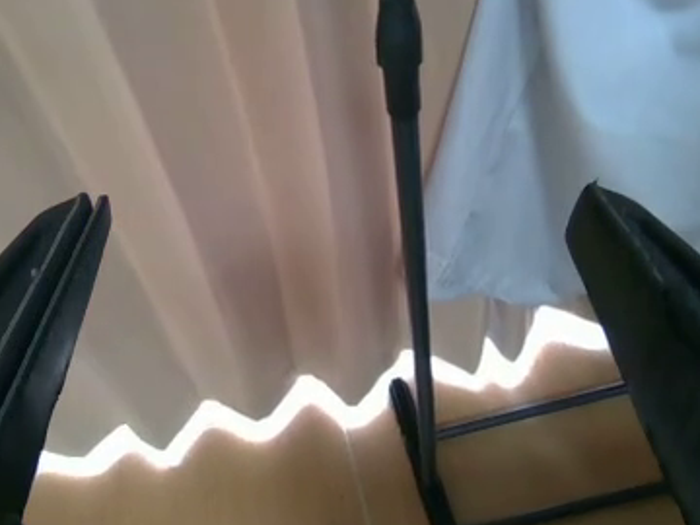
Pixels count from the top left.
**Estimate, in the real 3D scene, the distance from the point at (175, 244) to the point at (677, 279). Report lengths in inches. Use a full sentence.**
distance from the point at (175, 244) to the point at (677, 279) is roughly 27.7 in

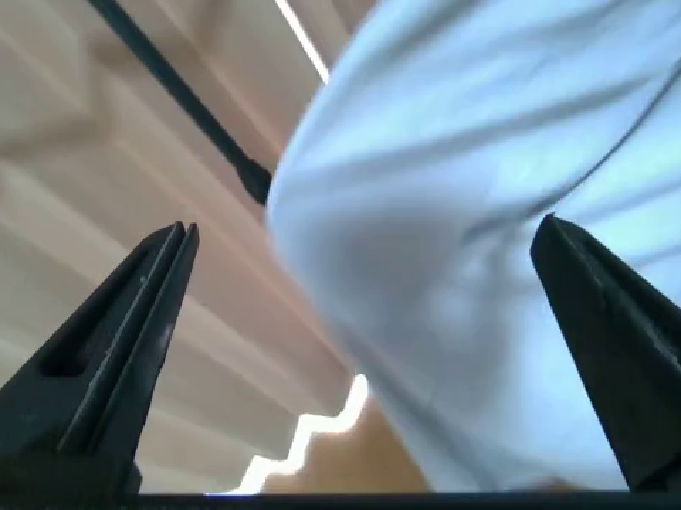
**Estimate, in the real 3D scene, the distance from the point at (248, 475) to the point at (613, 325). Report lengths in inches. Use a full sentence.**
distance from the point at (248, 475) to the point at (613, 325) is roughly 49.5 in

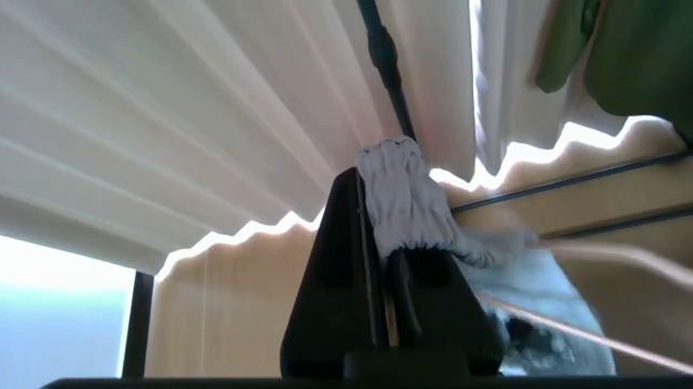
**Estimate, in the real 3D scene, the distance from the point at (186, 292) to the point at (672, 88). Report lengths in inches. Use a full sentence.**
distance from the point at (186, 292) to the point at (672, 88) is roughly 61.2 in

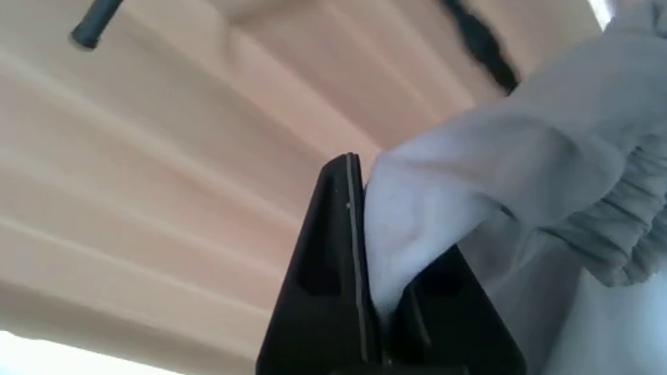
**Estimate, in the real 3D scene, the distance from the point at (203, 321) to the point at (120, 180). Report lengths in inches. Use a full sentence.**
distance from the point at (203, 321) to the point at (120, 180) is roughly 17.3 in

